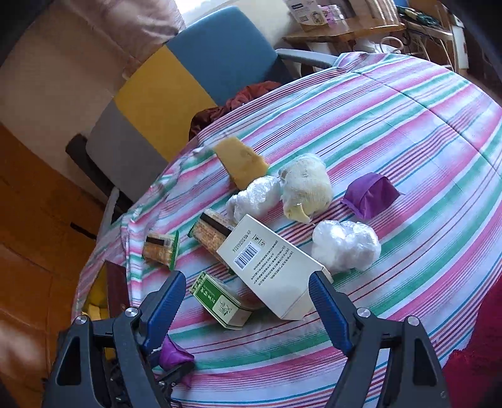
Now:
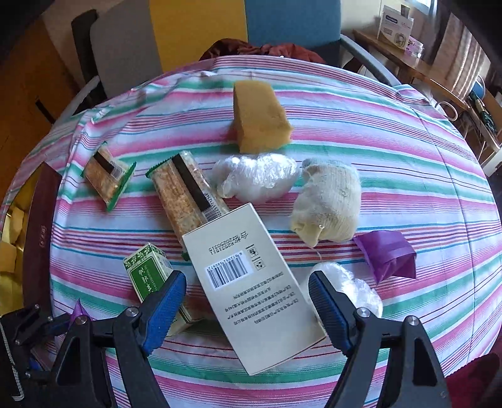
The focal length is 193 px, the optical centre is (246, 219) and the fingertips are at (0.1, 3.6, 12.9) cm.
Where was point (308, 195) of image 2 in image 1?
[285, 191]
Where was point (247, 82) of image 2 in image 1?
[221, 143]
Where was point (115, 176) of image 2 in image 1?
[168, 245]
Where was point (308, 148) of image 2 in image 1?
[284, 162]
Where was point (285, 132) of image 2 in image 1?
[259, 161]
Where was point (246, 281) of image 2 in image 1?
[258, 256]
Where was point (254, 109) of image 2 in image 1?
[232, 159]
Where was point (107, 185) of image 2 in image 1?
[164, 253]
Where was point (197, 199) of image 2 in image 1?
[224, 232]
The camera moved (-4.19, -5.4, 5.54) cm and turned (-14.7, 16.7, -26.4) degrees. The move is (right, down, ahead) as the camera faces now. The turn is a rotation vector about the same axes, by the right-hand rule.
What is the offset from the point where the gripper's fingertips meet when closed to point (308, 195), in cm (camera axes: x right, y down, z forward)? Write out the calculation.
Match in image 1: (285, 191)
Lens distortion: small
Corrected for the turn = (285, 191) rotated by (14.7, -16.7, 26.4) degrees = (251, 149)
Parallax in x = 251 - 308 = -57 px
Pixels from centre = 251 - 246 = 5 px
Depth = (focal length · move right - pixels from centre · move ahead) / parallax = (193 · (-4.19) - 5 · 5.54) / (-57) = (-808.67 - 27.7) / (-57) = -836.37 / (-57) = 14.7 cm
Right of the camera ≈ 4.9 cm
Down from the camera ≈ -1.9 cm
Offset = (right, down, depth) - fingertips = (4.9, -1.9, 14.7) - (0.1, 3.6, 12.9) = (4.8, -5.5, 1.8) cm
Between the fingers? no
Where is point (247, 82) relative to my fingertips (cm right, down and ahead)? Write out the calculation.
Match in image 1: (221, 143)
Lens distortion: large, but it mostly cancels out here
Corrected for the turn = (221, 143) rotated by (14.7, -16.7, 26.4) degrees = (212, 53)
Parallax in x = 212 - 247 = -35 px
Pixels from centre = 212 - 246 = -34 px
Depth = (focal length · move right - pixels from centre · move ahead) / parallax = (193 · (-4.19) - (-34) · 5.54) / (-35) = (-808.67 - (-188.36)) / (-35) = -620.31 / (-35) = 17.7 cm
Right of the camera ≈ 0.1 cm
Down from the camera ≈ -15.4 cm
Offset = (right, down, depth) - fingertips = (0.1, -15.4, 17.7) - (0.1, 3.6, 12.9) = (0.0, -19.0, 4.8) cm
Between the fingers? no
